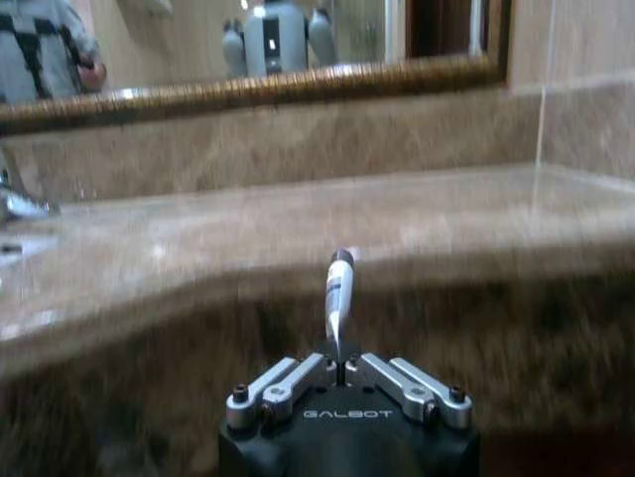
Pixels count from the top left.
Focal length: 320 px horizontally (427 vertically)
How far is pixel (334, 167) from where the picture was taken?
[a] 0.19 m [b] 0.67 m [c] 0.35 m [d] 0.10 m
b
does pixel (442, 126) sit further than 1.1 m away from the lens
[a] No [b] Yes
a
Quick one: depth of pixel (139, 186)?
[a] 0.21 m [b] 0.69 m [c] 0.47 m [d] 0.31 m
b
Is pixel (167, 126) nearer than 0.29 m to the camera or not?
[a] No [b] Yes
a
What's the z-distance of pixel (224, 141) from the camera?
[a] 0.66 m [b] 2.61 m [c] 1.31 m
a
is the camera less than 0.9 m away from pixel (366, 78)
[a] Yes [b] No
a
